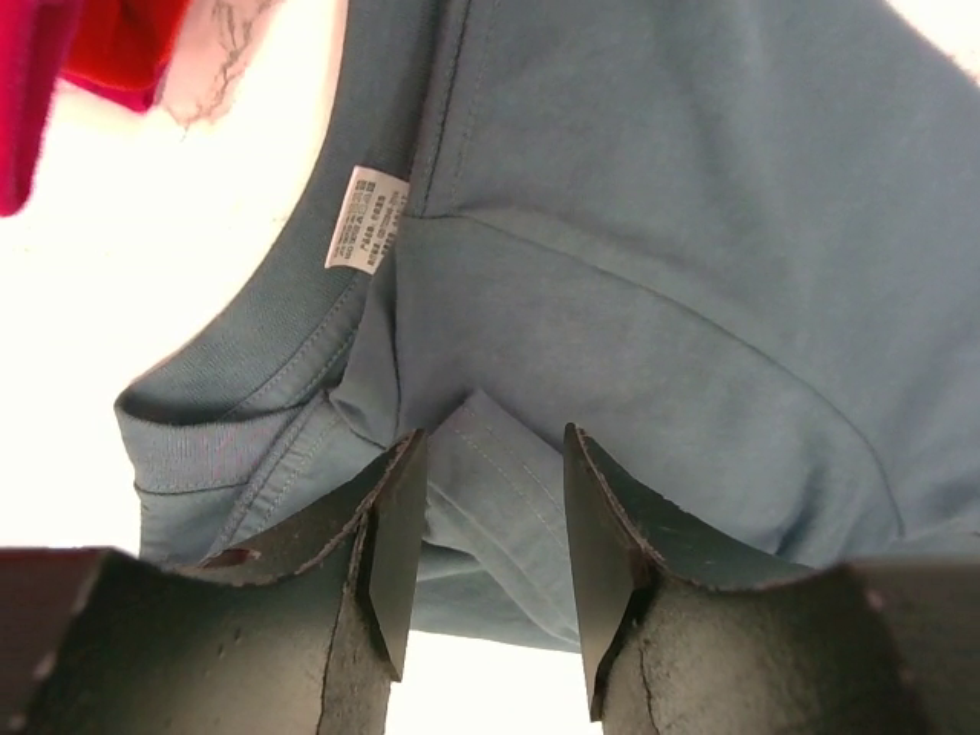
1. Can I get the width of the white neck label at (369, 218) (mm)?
I'd say 15 millimetres.
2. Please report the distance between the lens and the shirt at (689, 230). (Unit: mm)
Looks like 182 millimetres.
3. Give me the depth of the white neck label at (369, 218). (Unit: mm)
That's 159 millimetres.
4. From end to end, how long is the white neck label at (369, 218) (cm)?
Roughly 2.6 centimetres at its longest.
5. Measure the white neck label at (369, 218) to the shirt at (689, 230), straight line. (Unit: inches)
I get 3.7 inches.
